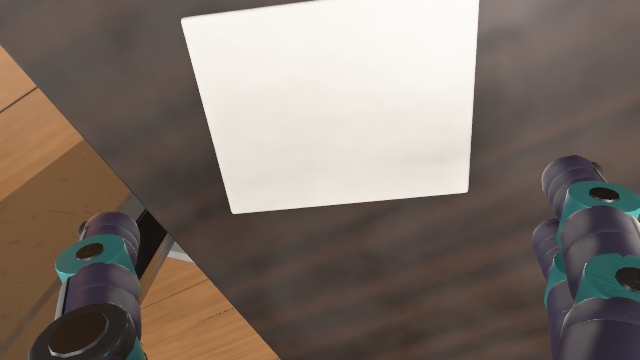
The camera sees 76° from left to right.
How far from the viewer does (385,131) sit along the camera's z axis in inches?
6.17

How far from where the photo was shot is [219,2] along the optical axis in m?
0.14

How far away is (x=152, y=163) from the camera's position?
6.65 inches

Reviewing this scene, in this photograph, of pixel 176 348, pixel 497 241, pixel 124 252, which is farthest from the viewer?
pixel 176 348

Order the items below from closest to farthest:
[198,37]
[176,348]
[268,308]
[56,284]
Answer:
[198,37] < [268,308] < [56,284] < [176,348]

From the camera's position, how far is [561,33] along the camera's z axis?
0.14 meters

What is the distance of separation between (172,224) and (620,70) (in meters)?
0.19

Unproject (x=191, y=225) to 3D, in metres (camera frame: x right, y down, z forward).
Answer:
(-0.057, 0.020, 0.183)

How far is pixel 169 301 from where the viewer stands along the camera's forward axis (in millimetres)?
1250

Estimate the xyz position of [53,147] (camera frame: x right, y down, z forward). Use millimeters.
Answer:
(-653, -80, 1009)

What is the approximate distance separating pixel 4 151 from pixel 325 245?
3.755ft

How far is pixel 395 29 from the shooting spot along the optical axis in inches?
5.48

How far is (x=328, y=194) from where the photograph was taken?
0.17 metres

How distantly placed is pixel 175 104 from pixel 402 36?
0.285ft

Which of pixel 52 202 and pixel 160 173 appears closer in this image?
pixel 160 173

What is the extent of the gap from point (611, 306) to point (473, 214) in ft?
0.39

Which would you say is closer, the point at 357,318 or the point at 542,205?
the point at 542,205

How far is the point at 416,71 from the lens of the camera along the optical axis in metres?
0.15

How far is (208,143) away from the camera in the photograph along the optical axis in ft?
0.54

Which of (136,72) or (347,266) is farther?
(347,266)

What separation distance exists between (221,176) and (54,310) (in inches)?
10.62

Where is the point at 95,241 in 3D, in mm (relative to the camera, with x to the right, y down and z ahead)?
(-56, 15, 104)

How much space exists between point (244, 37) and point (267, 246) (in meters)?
0.09
